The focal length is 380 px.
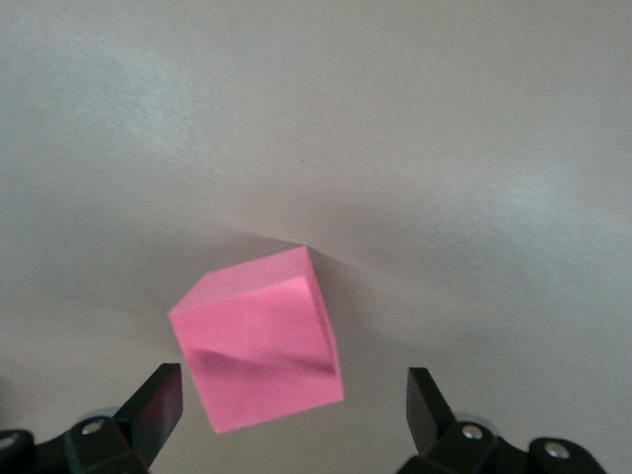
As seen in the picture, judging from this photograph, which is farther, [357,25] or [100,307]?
[100,307]

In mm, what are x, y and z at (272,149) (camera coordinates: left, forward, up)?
(25, 202, 48)

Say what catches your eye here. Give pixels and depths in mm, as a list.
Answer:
- red block [259, 340]: 159 mm

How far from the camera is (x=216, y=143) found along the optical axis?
20.1 centimetres

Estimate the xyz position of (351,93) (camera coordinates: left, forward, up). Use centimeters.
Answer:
(-1.7, 19.8, 7.7)

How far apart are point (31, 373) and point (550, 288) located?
30.8cm

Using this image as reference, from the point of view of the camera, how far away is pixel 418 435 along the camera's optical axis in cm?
13.4

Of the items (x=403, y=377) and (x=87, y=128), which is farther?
(x=403, y=377)

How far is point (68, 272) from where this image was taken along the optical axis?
0.695 feet

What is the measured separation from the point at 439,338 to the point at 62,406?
229mm

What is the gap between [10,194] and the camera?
203 mm

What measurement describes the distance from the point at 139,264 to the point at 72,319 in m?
0.052

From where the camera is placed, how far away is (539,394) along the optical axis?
0.765ft

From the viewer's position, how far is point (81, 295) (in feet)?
0.704

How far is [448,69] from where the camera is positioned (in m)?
0.196

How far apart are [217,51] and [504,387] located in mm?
250

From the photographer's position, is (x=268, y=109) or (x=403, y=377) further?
(x=403, y=377)

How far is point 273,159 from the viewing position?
7.99 inches
